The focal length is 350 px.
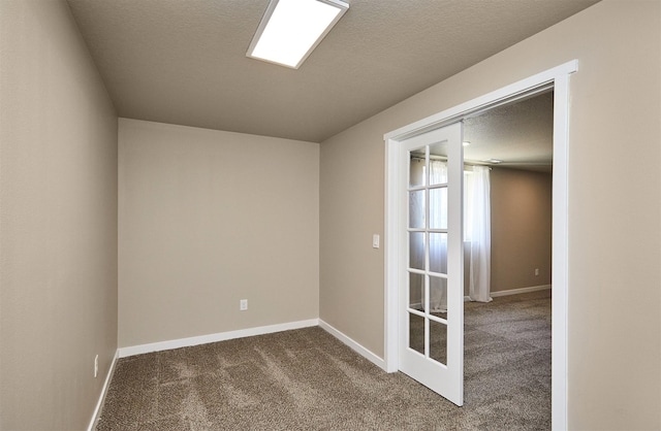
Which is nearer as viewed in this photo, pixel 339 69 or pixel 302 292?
pixel 339 69

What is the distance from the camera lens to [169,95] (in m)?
2.81

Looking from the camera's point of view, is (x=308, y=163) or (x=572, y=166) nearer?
(x=572, y=166)

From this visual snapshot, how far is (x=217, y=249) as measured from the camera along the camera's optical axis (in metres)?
3.88

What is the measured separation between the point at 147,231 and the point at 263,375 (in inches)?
73.8

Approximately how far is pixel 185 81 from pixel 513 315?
5111 millimetres

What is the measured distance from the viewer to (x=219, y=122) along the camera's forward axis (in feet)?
11.7

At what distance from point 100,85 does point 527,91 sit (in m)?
2.84

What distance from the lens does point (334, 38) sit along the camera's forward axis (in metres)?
1.94

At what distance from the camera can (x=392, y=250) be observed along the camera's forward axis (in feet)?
10.0

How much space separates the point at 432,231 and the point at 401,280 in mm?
584

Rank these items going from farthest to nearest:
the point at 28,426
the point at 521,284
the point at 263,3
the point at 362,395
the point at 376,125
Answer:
the point at 521,284 > the point at 376,125 > the point at 362,395 > the point at 263,3 > the point at 28,426

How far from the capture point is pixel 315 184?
4.44m

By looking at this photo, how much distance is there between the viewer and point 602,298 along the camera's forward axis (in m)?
1.62

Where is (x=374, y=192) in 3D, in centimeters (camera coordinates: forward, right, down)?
(331, 42, -22)

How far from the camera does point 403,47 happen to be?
2051mm

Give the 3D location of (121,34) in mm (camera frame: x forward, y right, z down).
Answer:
(1894, -1145, -992)

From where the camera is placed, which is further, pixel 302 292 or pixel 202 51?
pixel 302 292

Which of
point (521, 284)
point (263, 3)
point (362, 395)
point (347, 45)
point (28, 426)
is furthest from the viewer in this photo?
point (521, 284)

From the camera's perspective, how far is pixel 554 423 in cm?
180

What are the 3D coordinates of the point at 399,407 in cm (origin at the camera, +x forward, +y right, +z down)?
(249, 49, 139)

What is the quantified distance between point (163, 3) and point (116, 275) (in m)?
2.64

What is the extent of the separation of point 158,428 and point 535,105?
12.7ft
